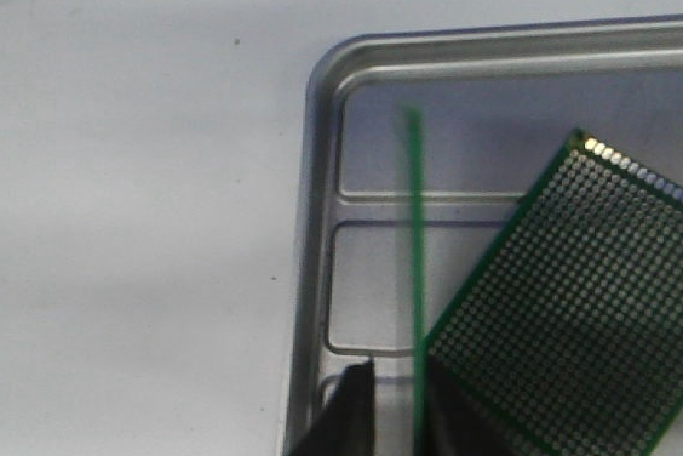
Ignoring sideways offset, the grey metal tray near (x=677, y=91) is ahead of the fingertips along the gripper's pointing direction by 7.1 cm.
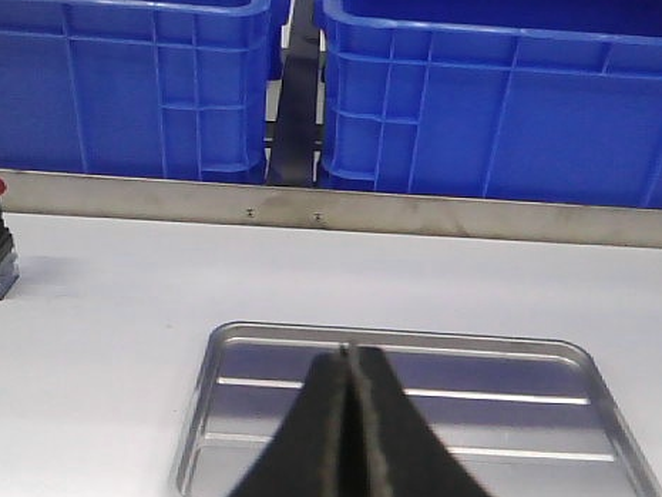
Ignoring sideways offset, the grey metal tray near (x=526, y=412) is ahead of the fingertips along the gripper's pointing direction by 23.7 cm.
